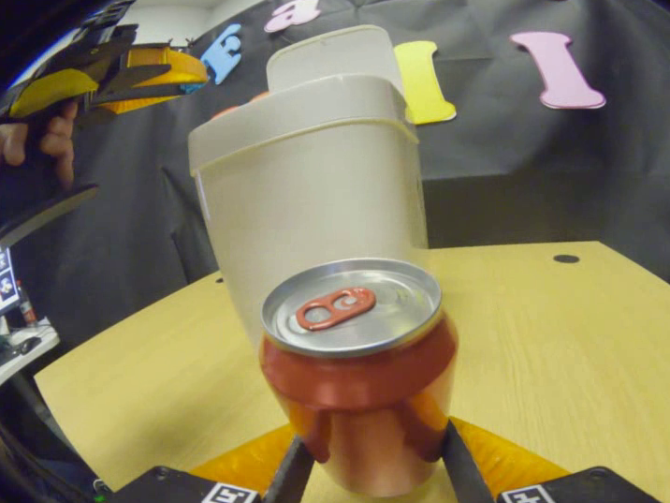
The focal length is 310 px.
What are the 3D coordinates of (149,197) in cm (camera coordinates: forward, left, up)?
(101.2, 75.1, 27.3)

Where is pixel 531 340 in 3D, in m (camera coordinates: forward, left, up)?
(0.249, -0.205, -0.101)

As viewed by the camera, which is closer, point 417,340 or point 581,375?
point 417,340

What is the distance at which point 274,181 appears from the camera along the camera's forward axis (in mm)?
228

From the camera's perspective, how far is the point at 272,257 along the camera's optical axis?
24.8 cm

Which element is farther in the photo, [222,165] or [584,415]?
[222,165]

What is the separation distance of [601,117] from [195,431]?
0.931m

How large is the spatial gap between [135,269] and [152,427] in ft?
3.064

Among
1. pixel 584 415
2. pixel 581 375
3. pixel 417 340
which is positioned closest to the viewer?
pixel 417 340

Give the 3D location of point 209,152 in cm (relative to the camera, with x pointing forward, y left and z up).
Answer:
(23.9, 11.5, 10.4)

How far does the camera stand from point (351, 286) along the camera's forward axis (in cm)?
9.9

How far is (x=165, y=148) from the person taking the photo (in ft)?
3.386

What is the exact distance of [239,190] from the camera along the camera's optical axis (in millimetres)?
239

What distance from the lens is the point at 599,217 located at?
490mm

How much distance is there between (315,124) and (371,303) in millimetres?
175

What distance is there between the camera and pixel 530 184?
0.551 m

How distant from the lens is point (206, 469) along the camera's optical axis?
0.076 metres

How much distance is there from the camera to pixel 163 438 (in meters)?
0.207

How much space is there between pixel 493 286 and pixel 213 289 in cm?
65.3

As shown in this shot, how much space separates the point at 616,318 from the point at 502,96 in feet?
1.909

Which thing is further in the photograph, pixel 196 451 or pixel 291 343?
pixel 196 451

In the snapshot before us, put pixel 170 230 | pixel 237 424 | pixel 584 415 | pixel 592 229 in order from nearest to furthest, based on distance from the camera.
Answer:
pixel 584 415 < pixel 237 424 < pixel 592 229 < pixel 170 230

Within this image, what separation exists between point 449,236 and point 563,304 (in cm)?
39.7
